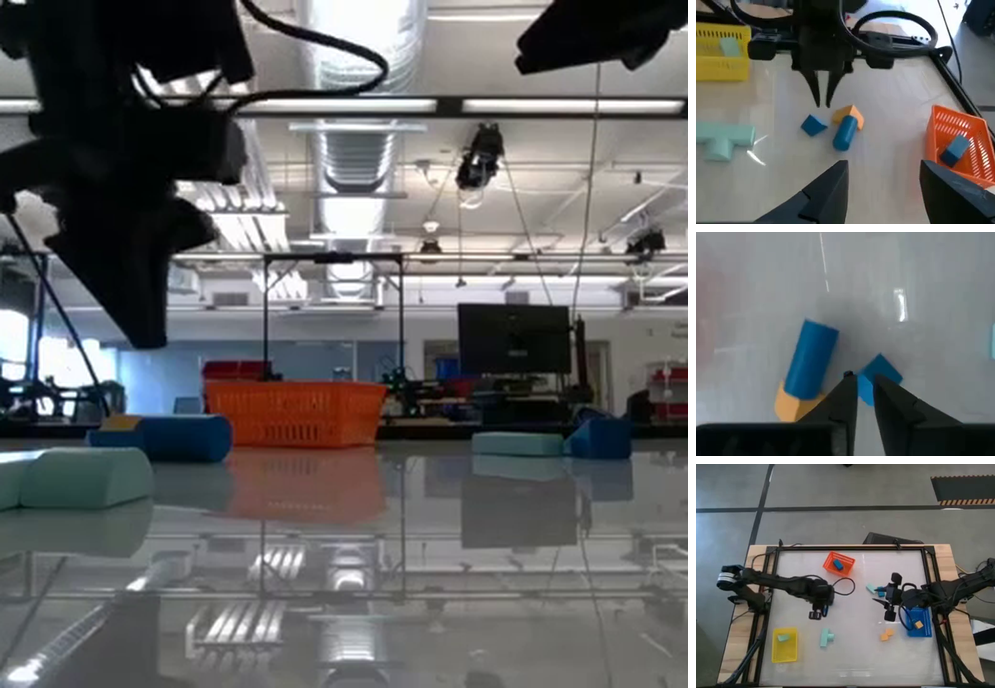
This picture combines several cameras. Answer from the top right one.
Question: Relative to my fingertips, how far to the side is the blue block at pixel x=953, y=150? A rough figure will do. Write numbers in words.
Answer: Right by fourteen centimetres.

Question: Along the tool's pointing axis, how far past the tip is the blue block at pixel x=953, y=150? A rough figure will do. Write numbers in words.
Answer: Twenty-nine centimetres.

